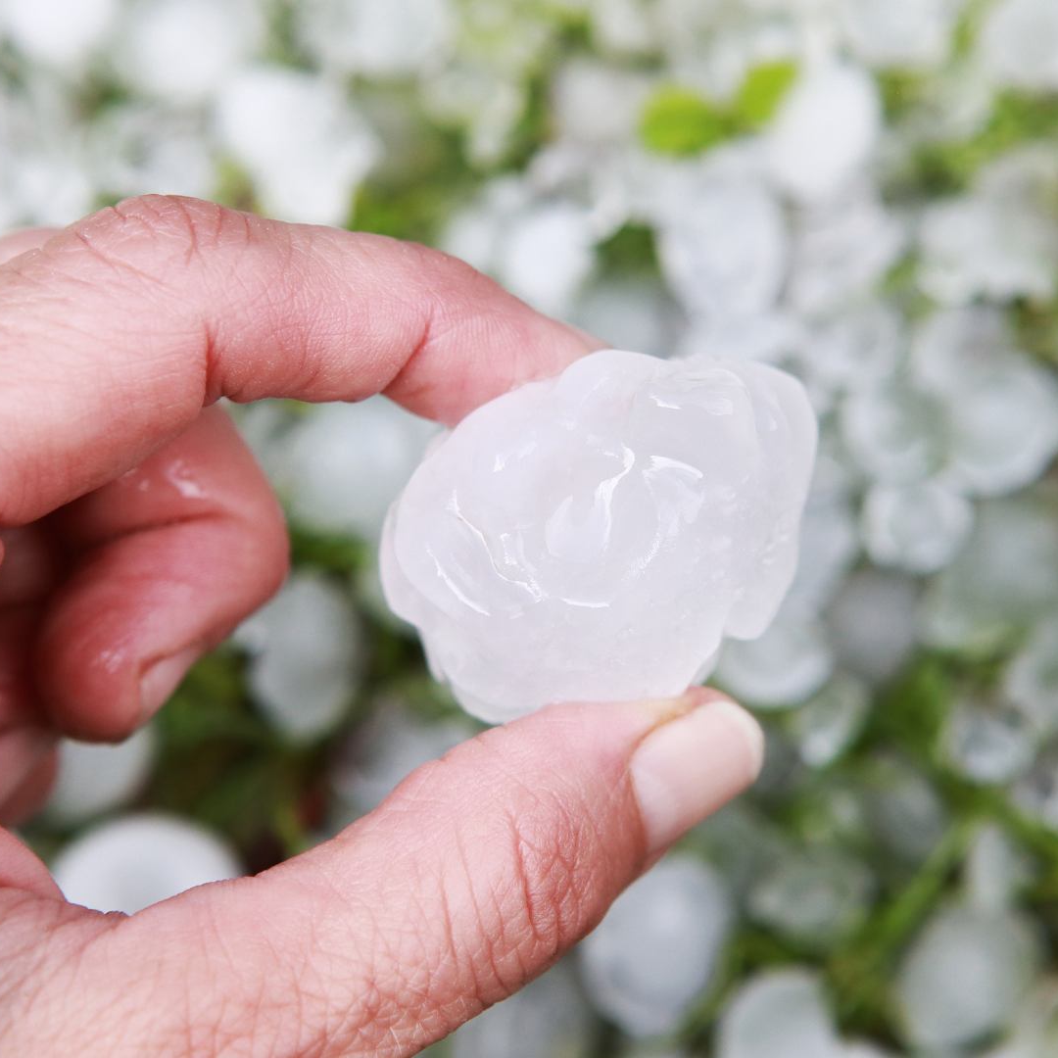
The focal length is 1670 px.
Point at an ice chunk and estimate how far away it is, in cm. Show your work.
Location: (601, 531)
Opposite edges: (409, 622), (812, 422)
Apparent size = sqrt((812 - 409)**2 + (622 - 422)**2) = 450 px
Physical size ~ 4.1 cm
Depth = focal length * physical size / apparent size = 1670 * 4.1 / 450 = 15.2 cm
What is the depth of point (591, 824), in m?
0.143
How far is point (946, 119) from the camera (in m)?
0.206
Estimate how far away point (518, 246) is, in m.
0.203
